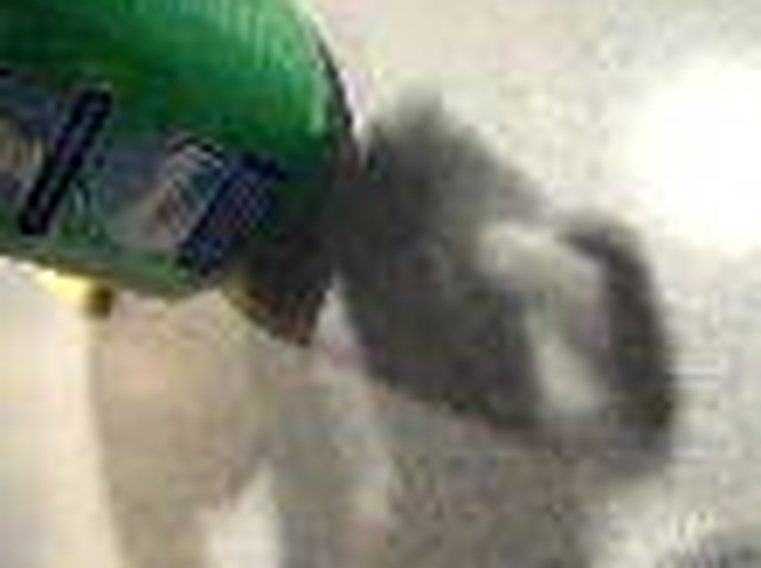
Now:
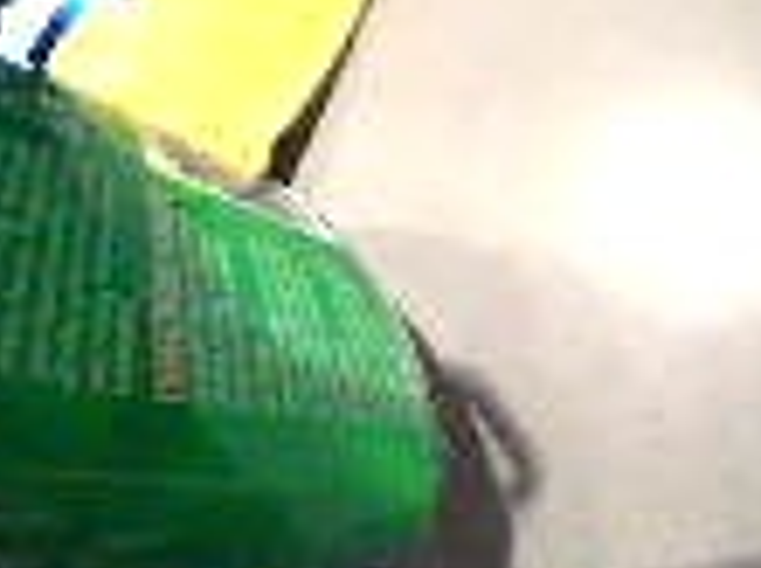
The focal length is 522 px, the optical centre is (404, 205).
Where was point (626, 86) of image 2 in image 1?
out of view
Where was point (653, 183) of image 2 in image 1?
out of view
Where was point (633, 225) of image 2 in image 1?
out of view
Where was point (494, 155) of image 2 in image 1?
out of view
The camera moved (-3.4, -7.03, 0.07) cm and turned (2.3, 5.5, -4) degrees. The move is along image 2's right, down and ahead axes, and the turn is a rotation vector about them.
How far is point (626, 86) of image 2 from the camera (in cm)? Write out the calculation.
Same point in image 1: out of view, so can't triangulate
Depth ≈ 12.2 cm
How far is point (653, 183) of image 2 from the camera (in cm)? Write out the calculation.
Same point in image 1: out of view, so can't triangulate
Depth ≈ 11.1 cm
